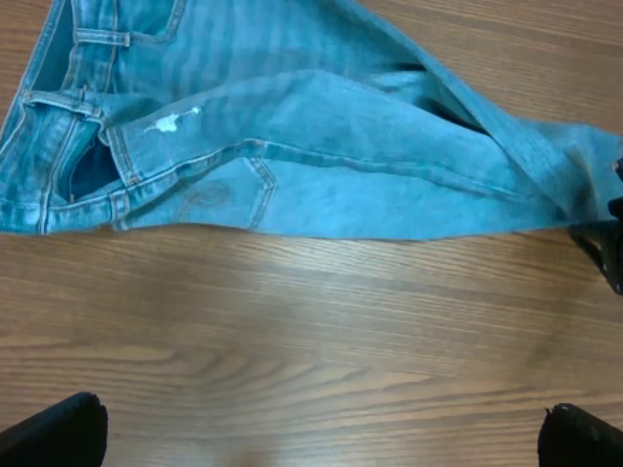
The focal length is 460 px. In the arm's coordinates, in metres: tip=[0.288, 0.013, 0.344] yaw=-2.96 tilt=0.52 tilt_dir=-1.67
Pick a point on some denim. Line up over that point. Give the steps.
Denim: at (263, 115)
Going straight down, the gripper lands at: (268, 305)
Error right in the picture ≈ -0.008 m
Error up in the picture ≈ 0.169 m
Picture right, in the arm's axes = (cos(yaw), sin(yaw)) = (cos(-2.96), sin(-2.96)) = (-0.984, -0.181)
Picture up, in the arm's axes = (-sin(yaw), cos(yaw)) = (0.181, -0.984)
Move = error right × picture right + error up × picture up = -0.008 × (-0.984, -0.181) + 0.169 × (0.181, -0.984) = (0.038, -0.165) m
Target = tip + move = (0.288, 0.013) + (0.038, -0.165) = (0.326, -0.152) m
Length of the move = √(0.038² + (-0.165)²) = 0.169 m
Lined up to begin with (within 0.02 m)? 0.169 ≥ 0.02, so no
